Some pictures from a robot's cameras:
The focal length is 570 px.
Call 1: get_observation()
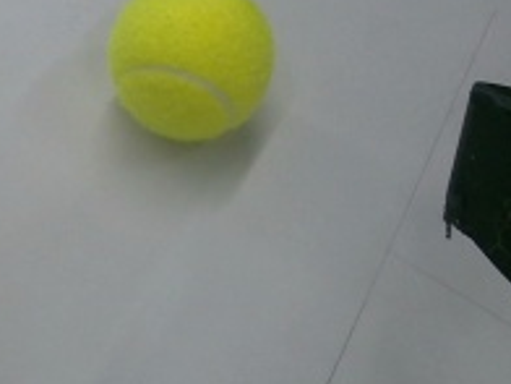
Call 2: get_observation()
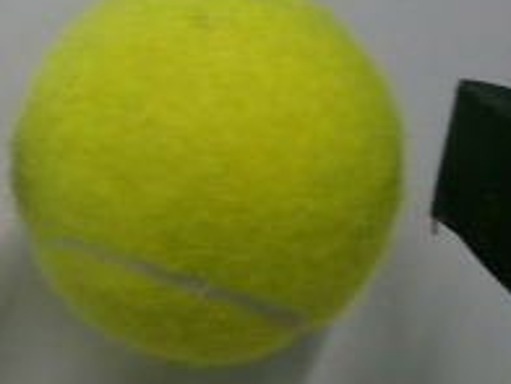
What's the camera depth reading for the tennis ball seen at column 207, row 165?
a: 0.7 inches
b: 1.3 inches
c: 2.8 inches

c

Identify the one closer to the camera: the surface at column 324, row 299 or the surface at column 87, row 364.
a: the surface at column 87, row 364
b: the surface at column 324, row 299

b

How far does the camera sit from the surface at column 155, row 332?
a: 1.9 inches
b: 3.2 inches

b

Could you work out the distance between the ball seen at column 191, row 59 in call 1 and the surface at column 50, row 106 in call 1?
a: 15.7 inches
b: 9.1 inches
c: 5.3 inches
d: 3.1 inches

d

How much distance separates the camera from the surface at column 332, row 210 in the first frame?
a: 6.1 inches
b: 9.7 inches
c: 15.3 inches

b

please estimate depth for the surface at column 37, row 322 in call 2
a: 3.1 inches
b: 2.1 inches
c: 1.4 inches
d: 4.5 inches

d

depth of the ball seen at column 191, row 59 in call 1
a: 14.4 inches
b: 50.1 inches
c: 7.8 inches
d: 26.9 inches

c

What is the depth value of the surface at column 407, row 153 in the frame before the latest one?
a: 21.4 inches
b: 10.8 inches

b

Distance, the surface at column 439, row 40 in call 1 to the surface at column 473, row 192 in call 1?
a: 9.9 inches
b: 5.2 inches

a

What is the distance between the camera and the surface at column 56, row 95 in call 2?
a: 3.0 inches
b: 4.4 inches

a

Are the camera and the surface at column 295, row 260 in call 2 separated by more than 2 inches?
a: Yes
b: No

a

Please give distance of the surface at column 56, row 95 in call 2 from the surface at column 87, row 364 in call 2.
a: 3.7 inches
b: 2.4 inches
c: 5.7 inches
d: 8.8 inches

b

